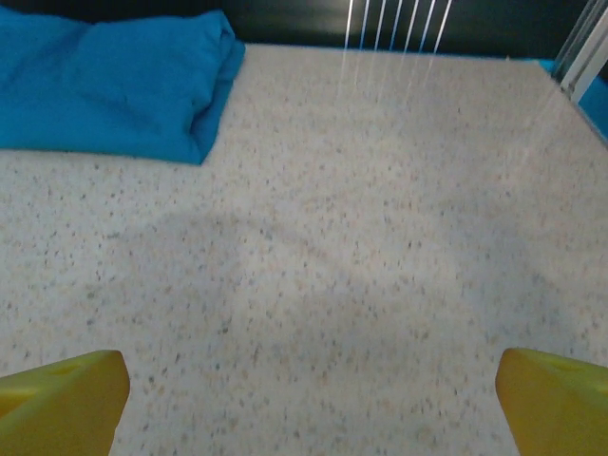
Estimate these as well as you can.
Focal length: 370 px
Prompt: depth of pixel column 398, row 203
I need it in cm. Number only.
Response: 27.3

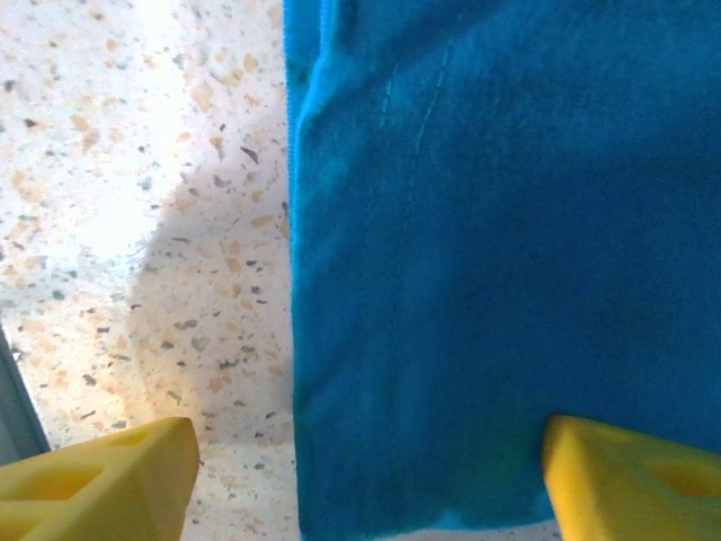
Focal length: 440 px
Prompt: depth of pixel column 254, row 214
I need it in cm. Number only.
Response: 7.6

